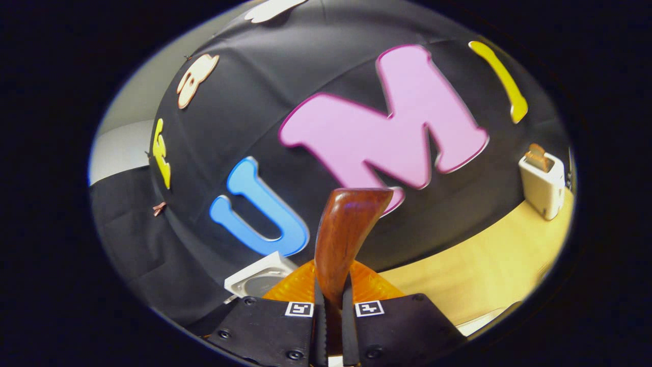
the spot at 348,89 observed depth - 257 mm.
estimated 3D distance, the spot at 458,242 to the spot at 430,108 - 528 mm.
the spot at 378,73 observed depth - 230 mm.
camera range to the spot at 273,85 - 262 mm.
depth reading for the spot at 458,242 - 426 mm.
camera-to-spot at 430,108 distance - 246 mm.
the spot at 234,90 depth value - 256 mm.
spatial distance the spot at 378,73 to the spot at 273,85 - 213 mm.
